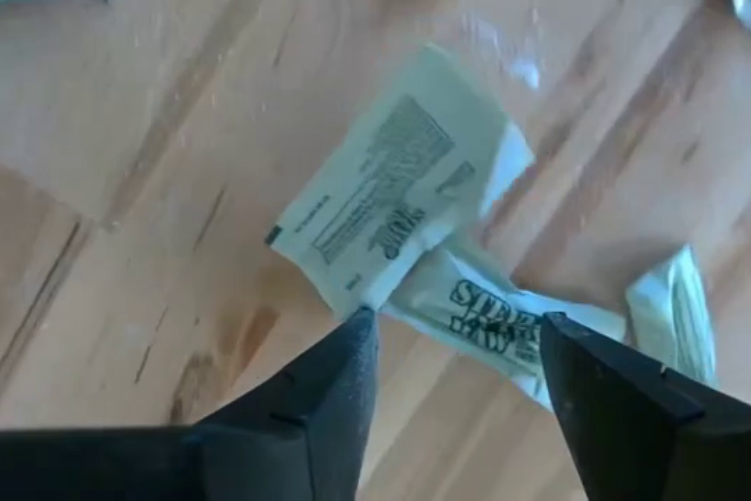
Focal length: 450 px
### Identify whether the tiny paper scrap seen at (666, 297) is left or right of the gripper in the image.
right

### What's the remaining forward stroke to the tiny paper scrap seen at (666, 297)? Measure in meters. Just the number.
0.014

